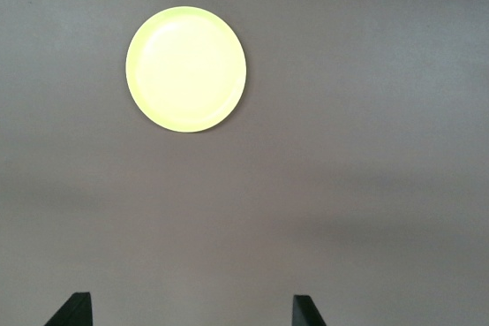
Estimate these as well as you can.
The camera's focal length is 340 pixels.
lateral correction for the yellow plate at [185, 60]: Left.
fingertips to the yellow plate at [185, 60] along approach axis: 39.4 centimetres.
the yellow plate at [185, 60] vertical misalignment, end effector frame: Up 20.0 centimetres.
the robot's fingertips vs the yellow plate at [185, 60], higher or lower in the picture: Lower.
